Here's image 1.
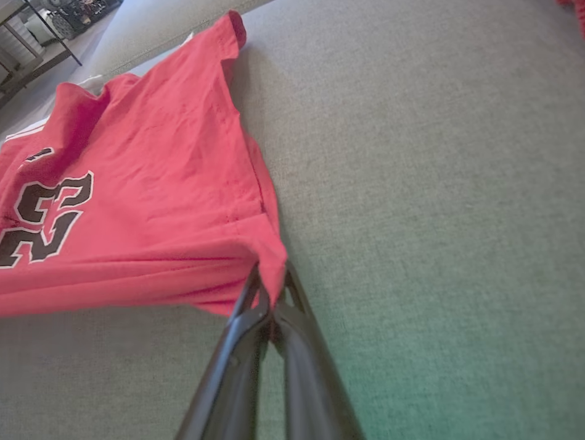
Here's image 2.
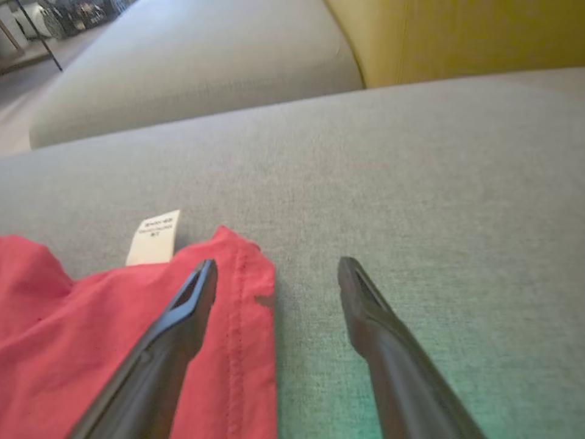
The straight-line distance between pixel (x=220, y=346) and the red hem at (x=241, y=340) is 0.8 cm.
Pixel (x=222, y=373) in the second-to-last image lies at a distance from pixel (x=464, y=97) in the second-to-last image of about 18.8 cm.
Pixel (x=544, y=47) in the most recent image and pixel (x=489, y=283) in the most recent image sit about 40.6 cm from each other.
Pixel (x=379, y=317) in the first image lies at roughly 13.5 cm from the camera.
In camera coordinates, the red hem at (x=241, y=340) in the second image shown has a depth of 10.8 cm.
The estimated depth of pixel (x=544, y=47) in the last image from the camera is 38.0 cm.
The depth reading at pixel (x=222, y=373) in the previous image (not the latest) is 6.2 cm.
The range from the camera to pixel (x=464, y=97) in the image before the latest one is 17.8 cm.
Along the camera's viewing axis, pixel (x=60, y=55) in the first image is 201.1 cm out.
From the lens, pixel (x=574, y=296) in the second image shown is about 12.3 cm away.
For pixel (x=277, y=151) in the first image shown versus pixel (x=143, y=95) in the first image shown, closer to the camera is pixel (x=277, y=151) in the first image shown.
